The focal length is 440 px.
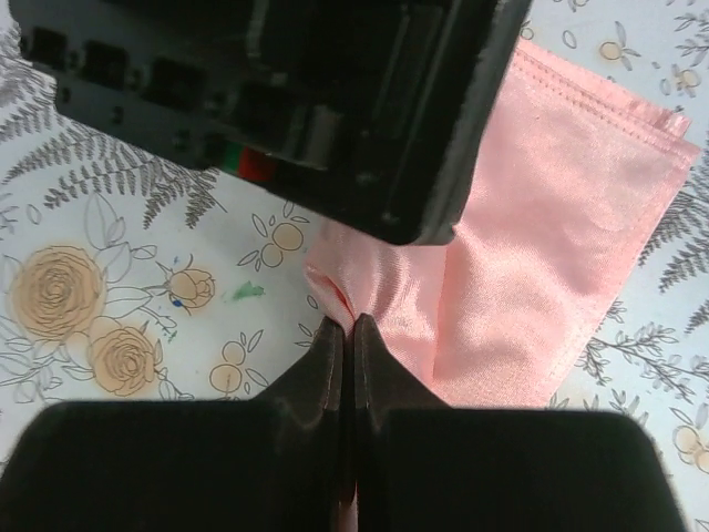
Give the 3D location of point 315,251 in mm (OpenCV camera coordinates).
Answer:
(-14, -7, 150)

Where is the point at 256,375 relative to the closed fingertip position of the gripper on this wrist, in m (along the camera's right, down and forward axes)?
(-0.037, 0.022, 0.021)

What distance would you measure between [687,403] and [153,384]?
20.5 cm

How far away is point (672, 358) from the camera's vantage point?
0.539ft

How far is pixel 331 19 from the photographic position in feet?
0.215

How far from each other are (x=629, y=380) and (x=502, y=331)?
0.053 metres

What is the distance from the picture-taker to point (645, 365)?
0.539 feet

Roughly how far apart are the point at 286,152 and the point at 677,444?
18.3 centimetres

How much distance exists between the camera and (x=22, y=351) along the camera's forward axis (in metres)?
0.176

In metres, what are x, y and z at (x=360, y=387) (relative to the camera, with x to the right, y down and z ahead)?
(0.001, 0.023, 0.087)

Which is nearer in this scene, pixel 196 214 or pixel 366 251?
pixel 366 251

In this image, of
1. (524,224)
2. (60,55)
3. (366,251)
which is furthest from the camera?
(524,224)

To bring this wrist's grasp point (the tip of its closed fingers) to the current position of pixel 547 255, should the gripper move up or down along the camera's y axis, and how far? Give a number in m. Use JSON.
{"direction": "up", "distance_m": 0.025}

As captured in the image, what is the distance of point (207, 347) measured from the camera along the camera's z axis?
173mm

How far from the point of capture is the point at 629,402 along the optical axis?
16.3 centimetres

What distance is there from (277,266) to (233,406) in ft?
0.471

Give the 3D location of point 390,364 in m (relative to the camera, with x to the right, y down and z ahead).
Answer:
(0.008, 0.021, 0.100)

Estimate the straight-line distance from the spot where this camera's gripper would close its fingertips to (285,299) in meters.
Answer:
0.037

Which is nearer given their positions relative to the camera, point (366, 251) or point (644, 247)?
point (366, 251)

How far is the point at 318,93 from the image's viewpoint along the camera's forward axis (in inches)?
2.70

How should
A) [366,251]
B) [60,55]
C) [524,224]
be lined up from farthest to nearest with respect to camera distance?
[524,224], [366,251], [60,55]

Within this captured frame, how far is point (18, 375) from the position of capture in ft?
0.573

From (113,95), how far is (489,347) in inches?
5.52

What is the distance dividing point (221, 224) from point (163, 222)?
2.5 cm

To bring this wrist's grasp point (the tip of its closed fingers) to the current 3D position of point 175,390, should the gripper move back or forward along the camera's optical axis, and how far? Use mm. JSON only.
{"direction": "forward", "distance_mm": 22}

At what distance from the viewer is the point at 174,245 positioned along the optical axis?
179 millimetres
